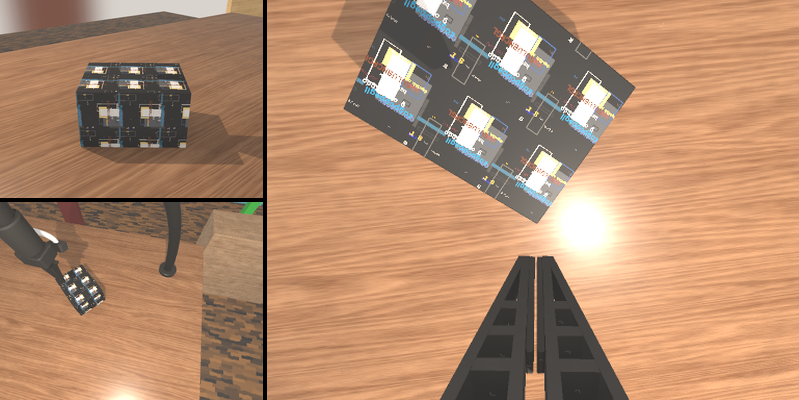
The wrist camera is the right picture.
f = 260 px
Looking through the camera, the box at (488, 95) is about 19.2 centimeters away.
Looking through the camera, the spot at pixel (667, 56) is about 28.2 centimeters away.
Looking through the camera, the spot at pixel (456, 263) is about 34.6 centimeters away.
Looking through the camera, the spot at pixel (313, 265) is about 33.3 centimeters away.
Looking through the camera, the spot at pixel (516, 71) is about 18.8 centimeters away.
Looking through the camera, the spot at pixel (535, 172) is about 21.3 centimeters away.
